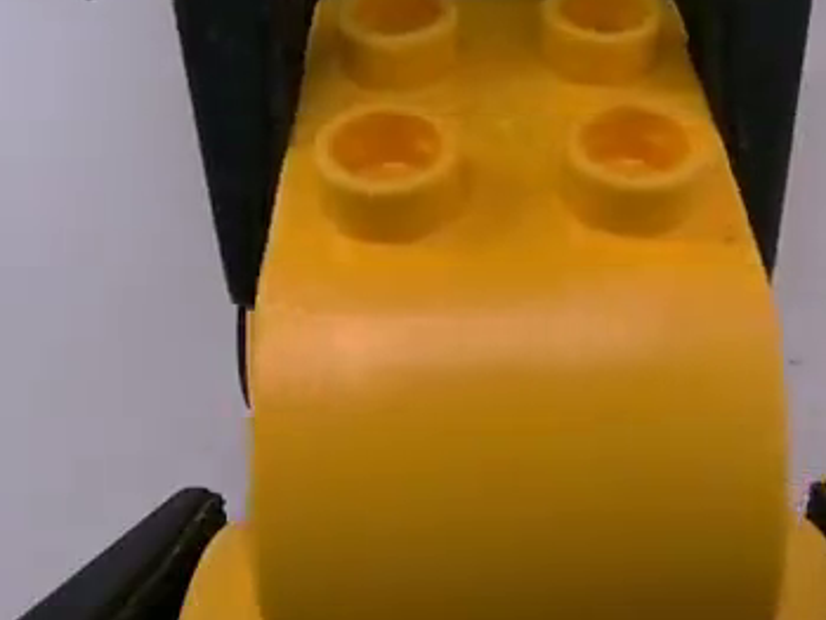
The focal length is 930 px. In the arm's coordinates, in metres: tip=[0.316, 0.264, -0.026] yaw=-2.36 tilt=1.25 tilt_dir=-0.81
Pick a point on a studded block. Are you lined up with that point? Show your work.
Studded block: at (520, 460)
Going straight down, the gripper lands at: (528, 540)
Offset right in the image ≈ -0.003 m
Offset up in the image ≈ -0.012 m (as if seen from straight overhead; perspective puts the point's pixel above the landing spot)
Image right, in the arm's axes = (cos(yaw), sin(yaw)) = (cos(-2.36), sin(-2.36)) = (-0.710, -0.704)
Image up, in the arm's axes = (-sin(yaw), cos(yaw)) = (0.704, -0.710)
Move = offset right · image right + offset up · image up = -0.003 · (-0.710, -0.704) + (-0.012) · (0.704, -0.710) = (-0.006, 0.011) m
Goal = tip + move = (0.316, 0.264) + (-0.006, 0.011) = (0.310, 0.275) m
Length of the move = √((-0.006)² + 0.011²) = 0.013 m
Lined up (within 0.02 m)? 0.013 < 0.02, so yes
